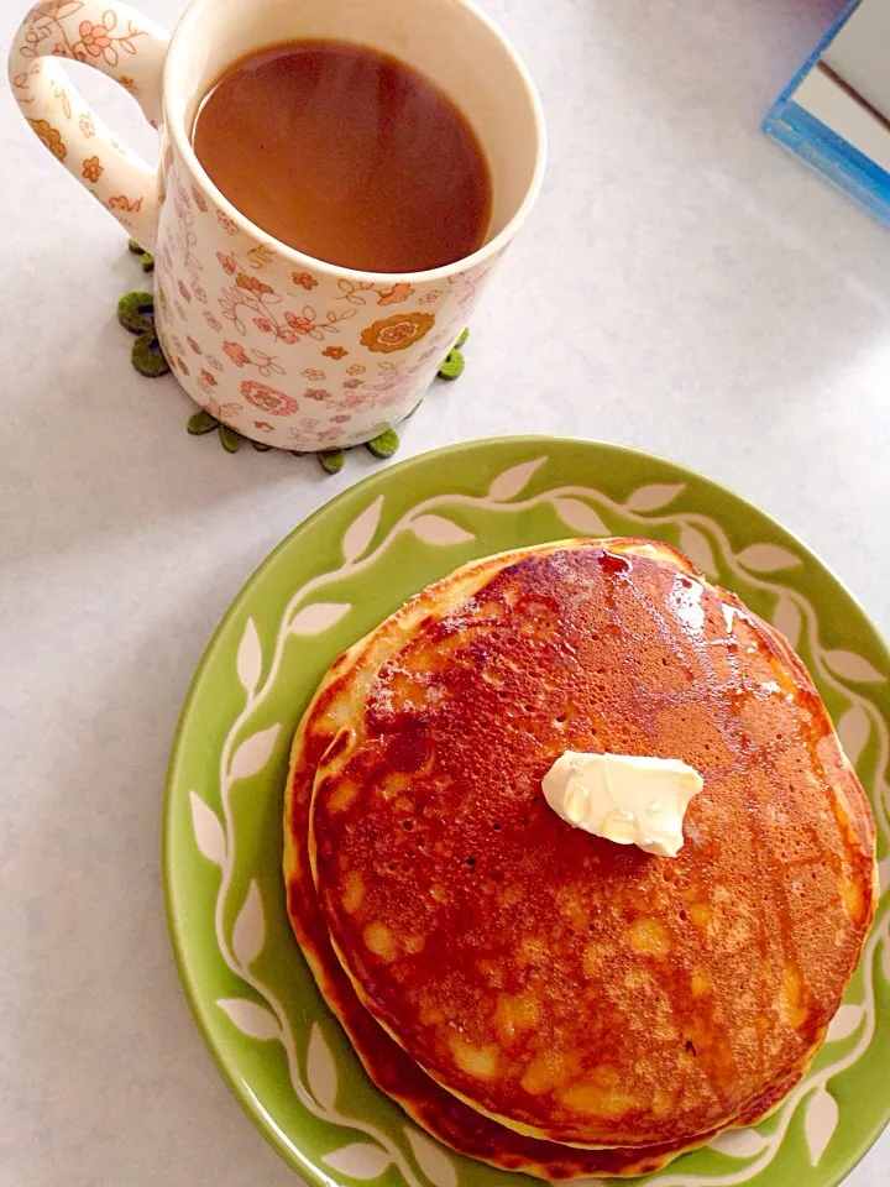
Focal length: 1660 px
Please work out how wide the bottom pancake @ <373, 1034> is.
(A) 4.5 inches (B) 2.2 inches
(A) 4.5 inches
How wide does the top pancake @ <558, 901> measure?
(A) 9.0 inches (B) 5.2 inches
(B) 5.2 inches
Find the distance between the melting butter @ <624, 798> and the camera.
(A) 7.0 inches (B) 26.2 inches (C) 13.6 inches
(C) 13.6 inches
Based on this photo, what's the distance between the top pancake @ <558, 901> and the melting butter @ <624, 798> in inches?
1.1 inches.
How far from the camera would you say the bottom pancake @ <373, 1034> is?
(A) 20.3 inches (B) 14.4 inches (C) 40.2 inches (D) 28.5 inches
(B) 14.4 inches
